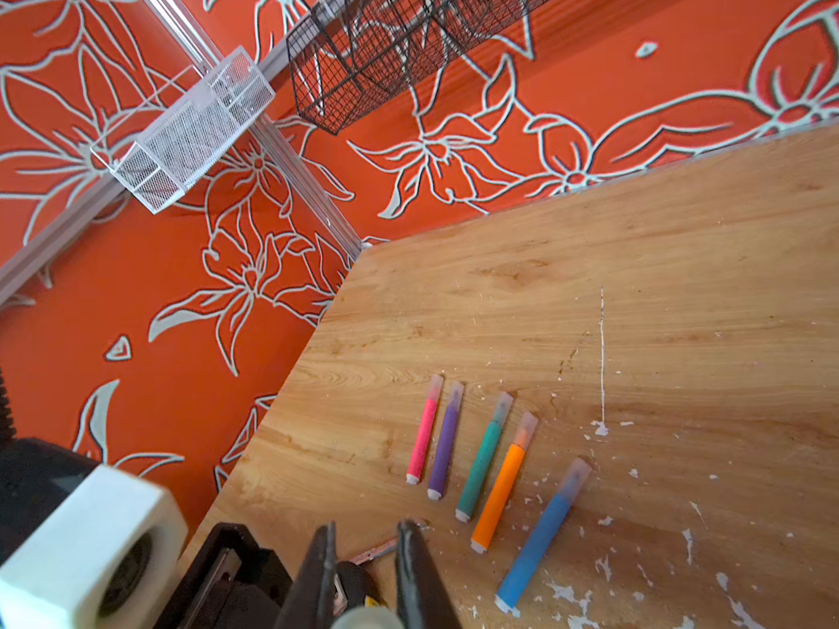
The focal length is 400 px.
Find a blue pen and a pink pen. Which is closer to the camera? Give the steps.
Blue pen: at (523, 571), depth ≈ 32.5 cm
Pink pen: at (436, 380), depth ≈ 52.0 cm
Comparison: 32.5 < 52.0
Closer to the camera: blue pen
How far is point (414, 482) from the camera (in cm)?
44.6
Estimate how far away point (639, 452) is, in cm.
33.4
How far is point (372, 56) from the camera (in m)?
0.602
